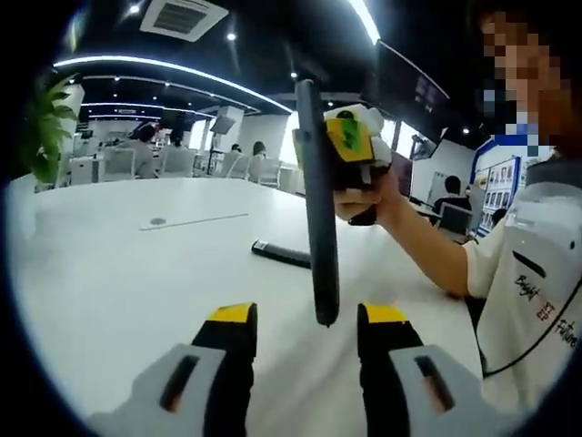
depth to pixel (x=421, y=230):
254 mm
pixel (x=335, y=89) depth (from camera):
3620 mm
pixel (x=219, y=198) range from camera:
611 mm
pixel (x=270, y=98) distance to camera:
4484 mm
